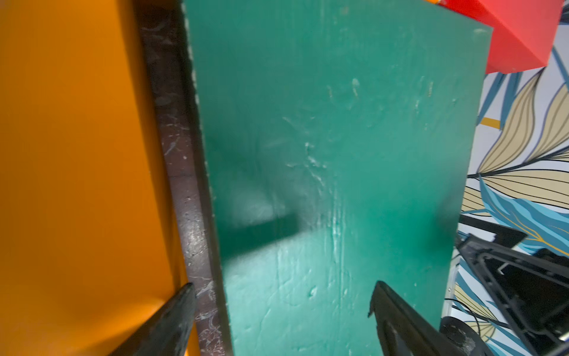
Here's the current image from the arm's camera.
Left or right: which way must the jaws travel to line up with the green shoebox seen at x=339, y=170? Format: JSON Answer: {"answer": "right"}
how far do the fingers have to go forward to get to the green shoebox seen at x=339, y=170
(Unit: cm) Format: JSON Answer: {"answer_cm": 4.6}
